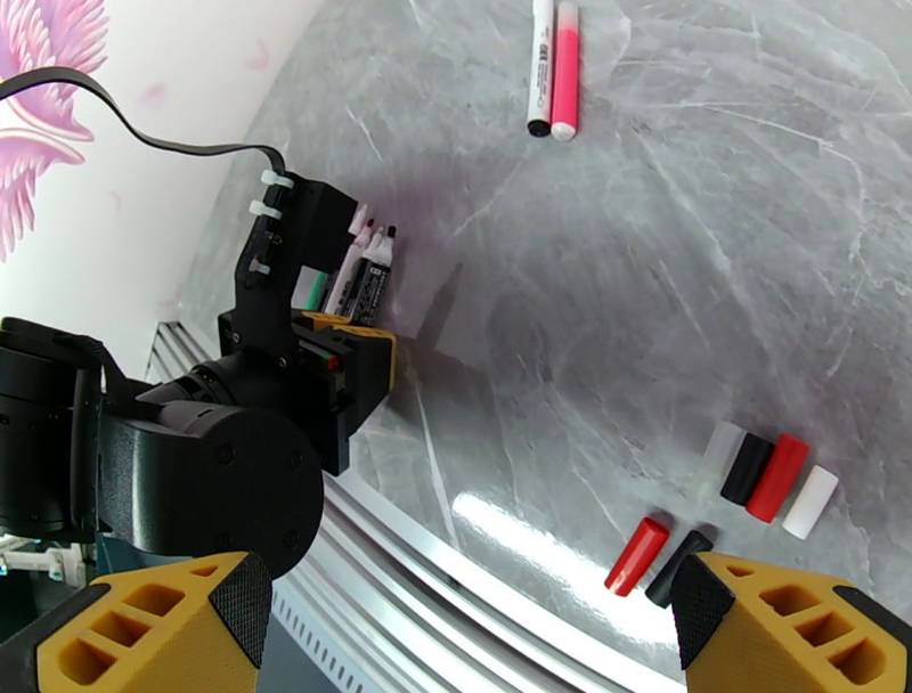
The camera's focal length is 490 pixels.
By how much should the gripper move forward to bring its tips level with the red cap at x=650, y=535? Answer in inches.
3.1 inches.
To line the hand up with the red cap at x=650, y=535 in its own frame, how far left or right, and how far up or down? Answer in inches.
3.2 inches to the right, 3.2 inches down.
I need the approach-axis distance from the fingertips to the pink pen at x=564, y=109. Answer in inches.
9.9 inches.
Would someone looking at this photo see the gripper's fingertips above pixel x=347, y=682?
Yes.
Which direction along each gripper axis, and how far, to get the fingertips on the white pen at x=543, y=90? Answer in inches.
1.9 inches to the right, 4.2 inches up, 10.8 inches forward.
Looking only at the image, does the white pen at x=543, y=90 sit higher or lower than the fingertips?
Higher.
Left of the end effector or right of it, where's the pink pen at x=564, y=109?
Right.
